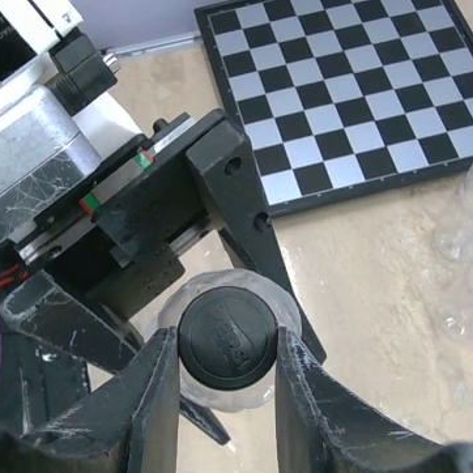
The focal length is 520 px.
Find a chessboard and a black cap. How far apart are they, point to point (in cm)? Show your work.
Chessboard: at (358, 81), depth ≈ 59.4 cm
Black cap: at (228, 331), depth ≈ 14.4 cm
Gap in the image plane ≈ 28.5 cm
Depth gap = 59.4 - 14.4 = 45.0 cm
Distance = √(gap in the image plane² + depth gap²) = √(28.5² + 45.0²) = 53.3 cm
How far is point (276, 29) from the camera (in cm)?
62.9
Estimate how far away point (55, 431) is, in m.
0.077
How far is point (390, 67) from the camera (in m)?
0.600
